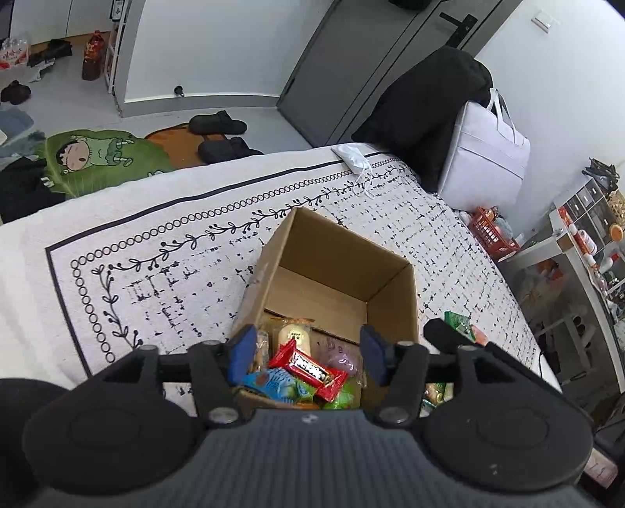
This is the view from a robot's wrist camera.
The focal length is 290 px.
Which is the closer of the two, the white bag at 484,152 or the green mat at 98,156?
Should be the white bag.
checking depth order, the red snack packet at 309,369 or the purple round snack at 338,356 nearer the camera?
The red snack packet is in front.
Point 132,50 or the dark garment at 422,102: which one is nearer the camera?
The dark garment at 422,102 is closer to the camera.
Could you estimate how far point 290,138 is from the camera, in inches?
56.4 inches or so.
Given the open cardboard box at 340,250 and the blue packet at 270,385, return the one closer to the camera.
The blue packet, by the look of it.
